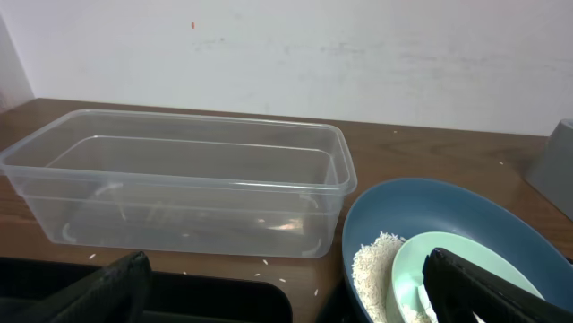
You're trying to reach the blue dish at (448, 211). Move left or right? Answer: right
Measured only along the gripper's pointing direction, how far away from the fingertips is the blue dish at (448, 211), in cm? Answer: 18.4 centimetres
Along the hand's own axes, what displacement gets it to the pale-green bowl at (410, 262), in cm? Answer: 11.1 centimetres right, 12.5 centimetres down, 12.7 centimetres forward
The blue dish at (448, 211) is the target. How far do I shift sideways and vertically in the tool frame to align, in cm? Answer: 17.0 centimetres right, 10.9 centimetres down
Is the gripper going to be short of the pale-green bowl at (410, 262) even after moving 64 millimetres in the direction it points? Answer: yes
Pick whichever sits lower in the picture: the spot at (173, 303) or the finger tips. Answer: the spot at (173, 303)
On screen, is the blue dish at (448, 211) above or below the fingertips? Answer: above
